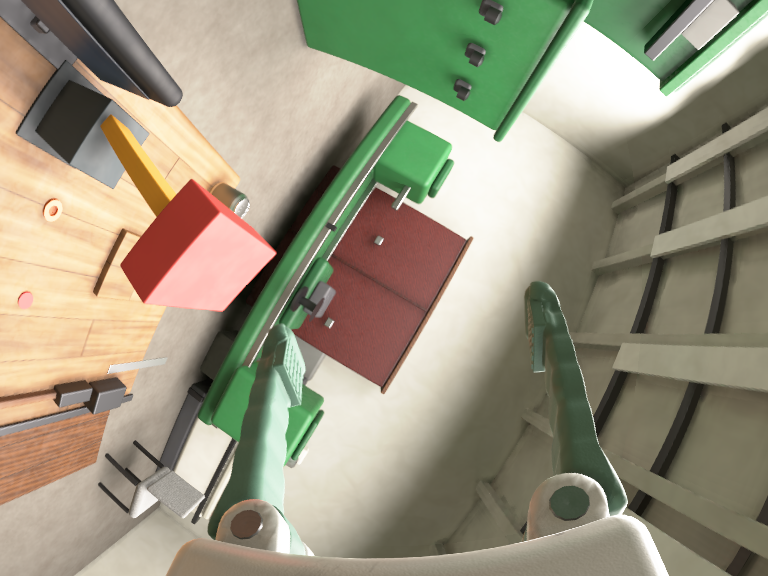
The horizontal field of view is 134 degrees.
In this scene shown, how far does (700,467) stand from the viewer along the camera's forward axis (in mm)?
1334

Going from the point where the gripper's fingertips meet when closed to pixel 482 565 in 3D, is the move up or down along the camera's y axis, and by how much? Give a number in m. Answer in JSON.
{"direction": "down", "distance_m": 0.023}

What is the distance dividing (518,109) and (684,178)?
3351mm

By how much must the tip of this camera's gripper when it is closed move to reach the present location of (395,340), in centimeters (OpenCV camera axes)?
(11.8, 58.0, 356.9)

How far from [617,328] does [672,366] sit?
1426 mm

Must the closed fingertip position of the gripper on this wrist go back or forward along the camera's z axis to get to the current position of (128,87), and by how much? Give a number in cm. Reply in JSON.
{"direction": "forward", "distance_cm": 9.6}

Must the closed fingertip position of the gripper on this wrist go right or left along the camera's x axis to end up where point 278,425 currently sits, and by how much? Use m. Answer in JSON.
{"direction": "left", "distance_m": 0.056}

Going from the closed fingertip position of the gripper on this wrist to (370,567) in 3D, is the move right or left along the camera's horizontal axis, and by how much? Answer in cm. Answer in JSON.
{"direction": "left", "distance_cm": 1.6}

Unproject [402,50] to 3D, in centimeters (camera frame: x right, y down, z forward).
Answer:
(11.0, -141.2, 160.0)

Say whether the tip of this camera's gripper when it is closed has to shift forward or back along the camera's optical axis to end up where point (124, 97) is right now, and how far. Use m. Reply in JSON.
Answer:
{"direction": "forward", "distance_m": 0.242}

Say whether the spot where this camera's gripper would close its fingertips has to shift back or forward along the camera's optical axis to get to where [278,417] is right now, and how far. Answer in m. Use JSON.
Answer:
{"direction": "back", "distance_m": 0.051}

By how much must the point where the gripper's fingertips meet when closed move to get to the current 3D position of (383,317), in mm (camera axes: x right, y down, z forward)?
(-19, 316, 3592)

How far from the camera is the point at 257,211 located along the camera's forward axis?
2893 millimetres

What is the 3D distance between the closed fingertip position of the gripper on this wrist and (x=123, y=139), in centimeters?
38.1

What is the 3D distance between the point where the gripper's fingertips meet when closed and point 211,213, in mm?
162

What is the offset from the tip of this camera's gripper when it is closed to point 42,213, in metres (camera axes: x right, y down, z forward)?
(-0.649, -0.161, 0.188)

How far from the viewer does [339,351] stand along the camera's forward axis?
371.2cm

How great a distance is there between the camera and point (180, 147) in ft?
2.143

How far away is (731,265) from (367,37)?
3.566 meters

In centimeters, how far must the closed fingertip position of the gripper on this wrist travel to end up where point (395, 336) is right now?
361.5
